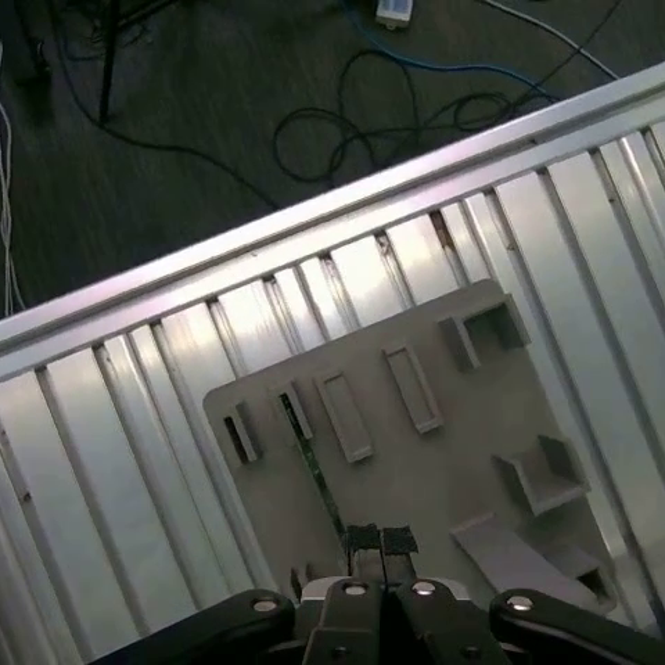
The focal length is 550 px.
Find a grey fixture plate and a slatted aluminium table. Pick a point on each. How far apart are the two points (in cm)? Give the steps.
Grey fixture plate: pixel (457, 445), depth ≈ 35.5 cm
Slatted aluminium table: pixel (111, 459), depth ≈ 35.5 cm
Offset across the image ≈ 22.5 cm
Depth offset = 35.5 - 35.5 = 0.0 cm
Straight-line distance = √(offset across the image² + depth offset²) = √(22.5² + 0.0²) = 22.5 cm
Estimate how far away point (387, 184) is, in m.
0.37
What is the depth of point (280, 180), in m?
1.20
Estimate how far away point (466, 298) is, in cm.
35.9
